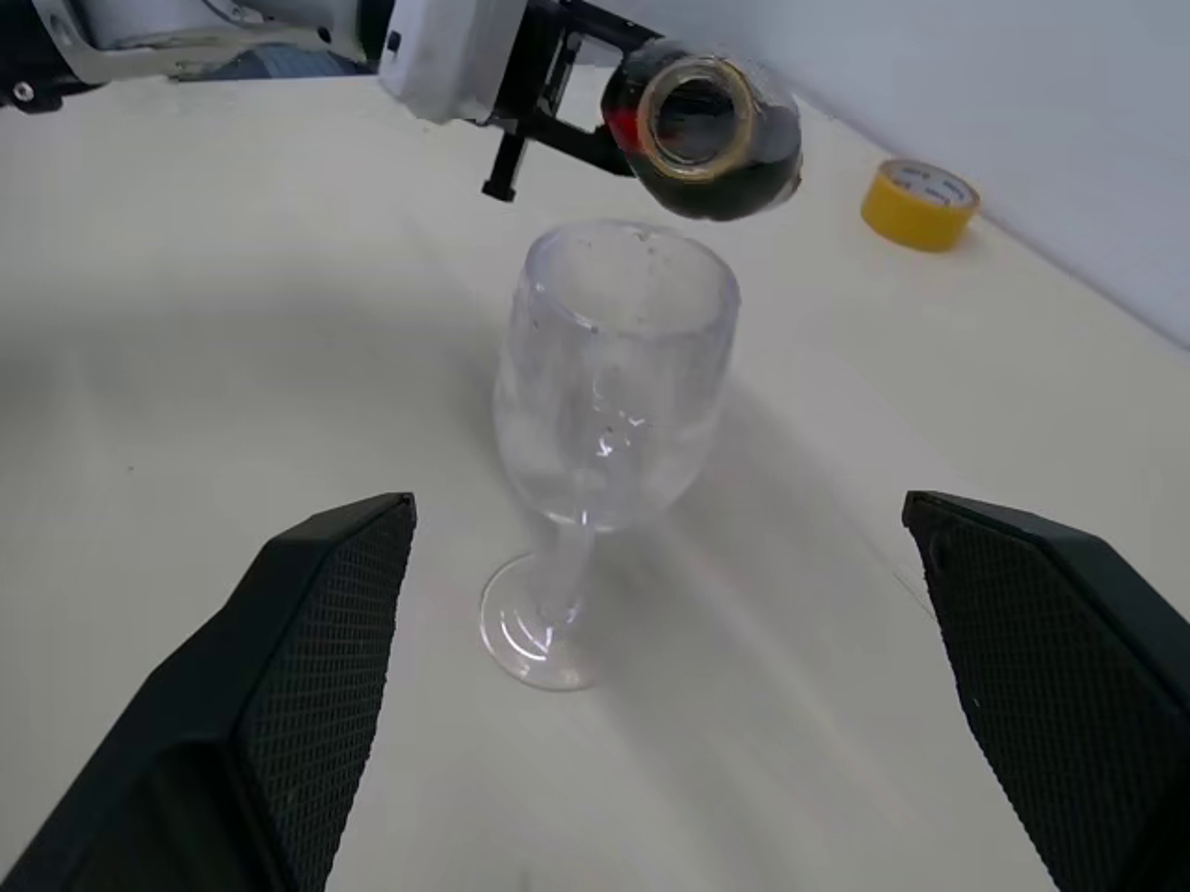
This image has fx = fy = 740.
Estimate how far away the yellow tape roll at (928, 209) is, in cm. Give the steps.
Physical size ≈ 8.0 cm
Edge pixels: (873, 184), (964, 226)
Size in the image = √((964 - 873)² + (226 - 184)²) = 100 px
Depth = focal length × physical size / size in the image = 740 × 8.0 / 100 = 59.2 cm
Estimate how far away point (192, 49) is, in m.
0.269
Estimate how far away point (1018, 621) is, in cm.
7.7
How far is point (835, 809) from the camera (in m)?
0.284
